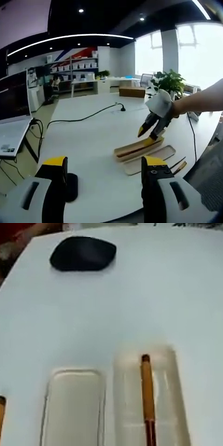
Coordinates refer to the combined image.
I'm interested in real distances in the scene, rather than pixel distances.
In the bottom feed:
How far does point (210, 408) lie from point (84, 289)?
0.209 meters

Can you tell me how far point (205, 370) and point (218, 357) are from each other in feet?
0.073

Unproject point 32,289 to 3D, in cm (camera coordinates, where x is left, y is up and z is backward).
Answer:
(11.4, 6.7, -31.0)

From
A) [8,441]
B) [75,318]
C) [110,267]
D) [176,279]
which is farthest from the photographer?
[110,267]

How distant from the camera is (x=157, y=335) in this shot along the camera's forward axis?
232 millimetres

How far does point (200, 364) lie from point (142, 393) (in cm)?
6.6

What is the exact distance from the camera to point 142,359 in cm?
20.7

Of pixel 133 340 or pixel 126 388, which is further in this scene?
pixel 133 340

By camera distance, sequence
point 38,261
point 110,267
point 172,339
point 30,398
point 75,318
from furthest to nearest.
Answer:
point 38,261
point 110,267
point 75,318
point 172,339
point 30,398

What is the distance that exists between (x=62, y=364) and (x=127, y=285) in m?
0.133

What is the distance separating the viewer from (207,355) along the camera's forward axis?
0.211 m

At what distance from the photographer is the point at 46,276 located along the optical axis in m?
0.326

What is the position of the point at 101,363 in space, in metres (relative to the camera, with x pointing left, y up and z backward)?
(0.009, -0.027, -0.217)

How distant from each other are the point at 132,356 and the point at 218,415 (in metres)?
0.098

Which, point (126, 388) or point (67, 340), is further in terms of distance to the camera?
point (67, 340)

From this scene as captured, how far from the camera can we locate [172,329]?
9.29 inches

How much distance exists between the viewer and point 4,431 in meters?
0.182

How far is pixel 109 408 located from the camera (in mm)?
186

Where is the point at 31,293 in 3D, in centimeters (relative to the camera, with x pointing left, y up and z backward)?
(11.2, 5.9, -30.3)

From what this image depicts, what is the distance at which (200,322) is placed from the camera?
0.784ft

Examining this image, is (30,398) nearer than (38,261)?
Yes

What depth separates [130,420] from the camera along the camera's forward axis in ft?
0.573
